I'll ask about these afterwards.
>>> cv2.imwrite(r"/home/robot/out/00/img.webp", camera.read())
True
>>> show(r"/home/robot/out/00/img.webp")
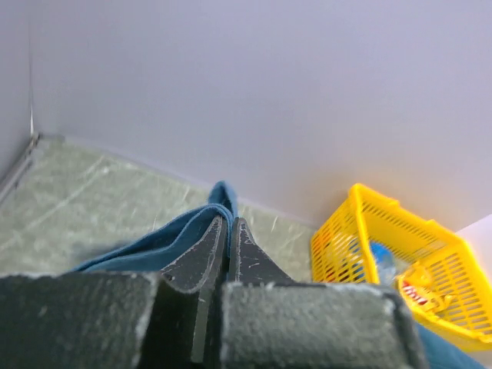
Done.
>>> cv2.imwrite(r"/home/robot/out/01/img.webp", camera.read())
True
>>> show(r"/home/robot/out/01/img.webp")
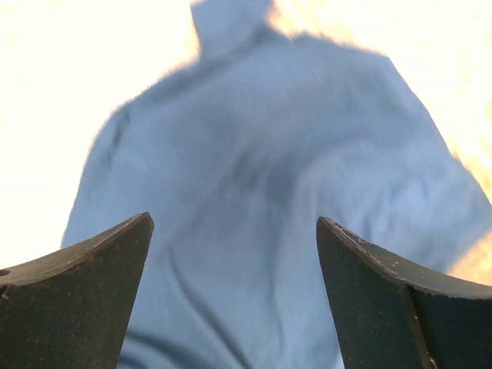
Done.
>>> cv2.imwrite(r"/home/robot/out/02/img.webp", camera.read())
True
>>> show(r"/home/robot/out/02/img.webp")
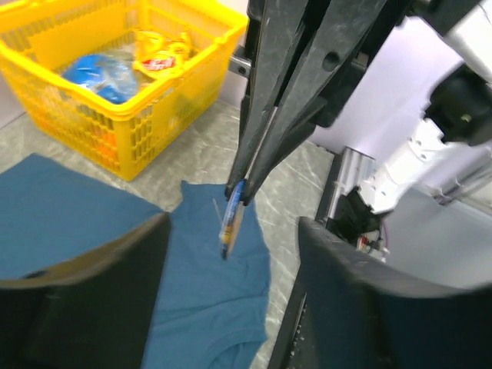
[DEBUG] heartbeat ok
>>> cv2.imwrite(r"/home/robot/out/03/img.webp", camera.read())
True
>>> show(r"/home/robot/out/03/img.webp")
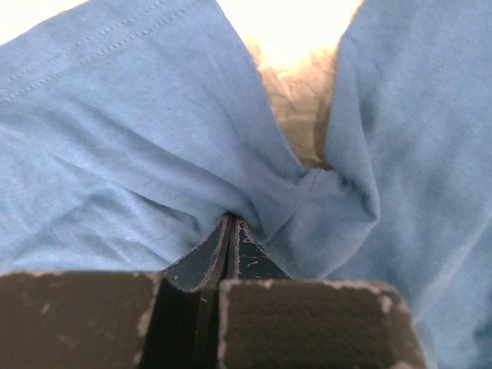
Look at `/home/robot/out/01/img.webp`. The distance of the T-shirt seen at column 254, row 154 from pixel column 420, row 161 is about 18.5 cm.
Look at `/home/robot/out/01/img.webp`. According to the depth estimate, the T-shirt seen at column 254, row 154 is 26.8 cm from the camera.
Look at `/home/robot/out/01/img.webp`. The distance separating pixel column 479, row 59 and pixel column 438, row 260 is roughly 22.7 cm.
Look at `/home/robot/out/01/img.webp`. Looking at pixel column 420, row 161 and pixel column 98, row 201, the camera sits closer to pixel column 98, row 201.
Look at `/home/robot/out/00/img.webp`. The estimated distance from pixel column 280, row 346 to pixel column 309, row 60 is 61.0 cm.
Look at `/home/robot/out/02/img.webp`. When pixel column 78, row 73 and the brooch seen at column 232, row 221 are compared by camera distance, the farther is pixel column 78, row 73.
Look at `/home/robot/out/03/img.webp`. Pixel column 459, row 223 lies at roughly 13.8 cm from the camera.
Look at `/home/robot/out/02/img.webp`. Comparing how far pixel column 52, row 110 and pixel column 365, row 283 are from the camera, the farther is pixel column 52, row 110.
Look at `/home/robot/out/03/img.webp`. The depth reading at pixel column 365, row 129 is 13.0 cm.
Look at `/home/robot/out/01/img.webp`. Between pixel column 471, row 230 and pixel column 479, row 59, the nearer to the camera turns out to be pixel column 479, row 59.
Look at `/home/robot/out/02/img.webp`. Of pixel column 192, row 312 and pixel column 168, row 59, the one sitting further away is pixel column 168, row 59.
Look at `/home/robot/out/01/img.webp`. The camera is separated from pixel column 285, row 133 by 27.2 cm.
